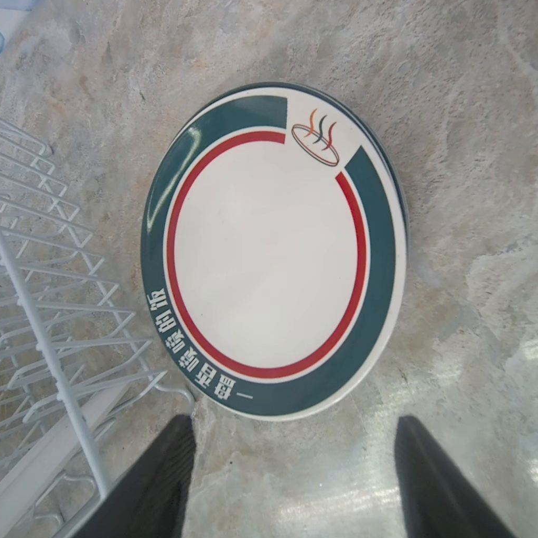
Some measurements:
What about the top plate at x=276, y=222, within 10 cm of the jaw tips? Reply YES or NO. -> NO
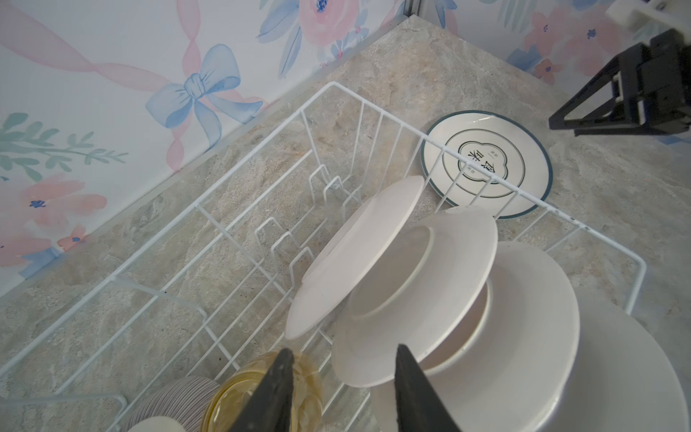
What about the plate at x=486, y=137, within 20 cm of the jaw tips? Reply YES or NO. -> NO
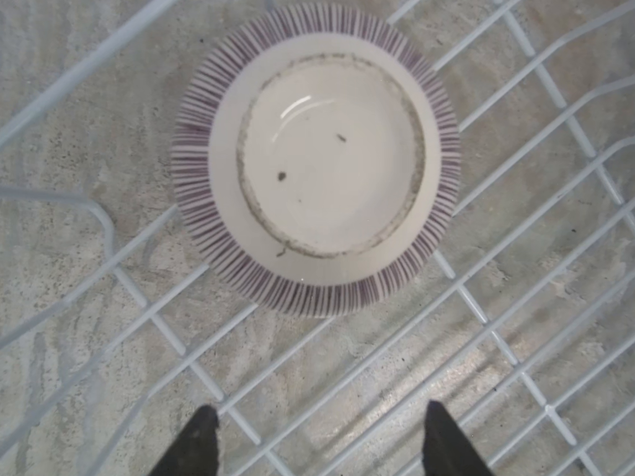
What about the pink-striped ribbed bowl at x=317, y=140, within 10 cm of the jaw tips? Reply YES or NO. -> YES
